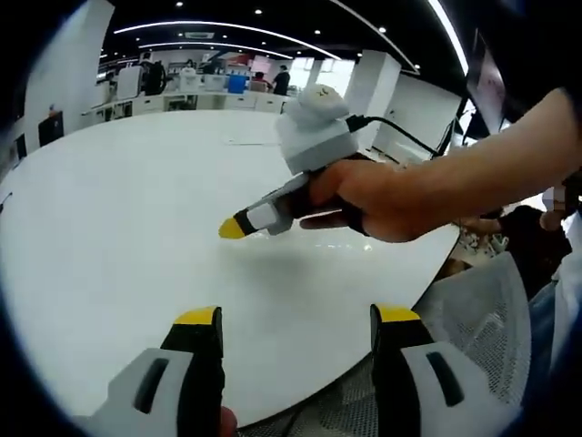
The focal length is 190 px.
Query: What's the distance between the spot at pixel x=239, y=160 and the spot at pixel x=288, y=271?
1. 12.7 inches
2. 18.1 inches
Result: 1
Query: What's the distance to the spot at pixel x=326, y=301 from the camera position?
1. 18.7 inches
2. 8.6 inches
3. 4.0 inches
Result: 2
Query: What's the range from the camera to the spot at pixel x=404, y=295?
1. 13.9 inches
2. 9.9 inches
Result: 2
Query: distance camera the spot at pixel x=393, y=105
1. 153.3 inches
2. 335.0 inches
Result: 1
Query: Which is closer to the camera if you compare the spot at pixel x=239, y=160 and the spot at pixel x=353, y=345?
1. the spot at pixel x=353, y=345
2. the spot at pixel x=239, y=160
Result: 1
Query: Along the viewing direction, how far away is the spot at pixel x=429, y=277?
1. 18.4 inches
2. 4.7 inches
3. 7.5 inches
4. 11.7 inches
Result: 4
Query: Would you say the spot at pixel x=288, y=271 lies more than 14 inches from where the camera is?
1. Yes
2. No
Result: 2
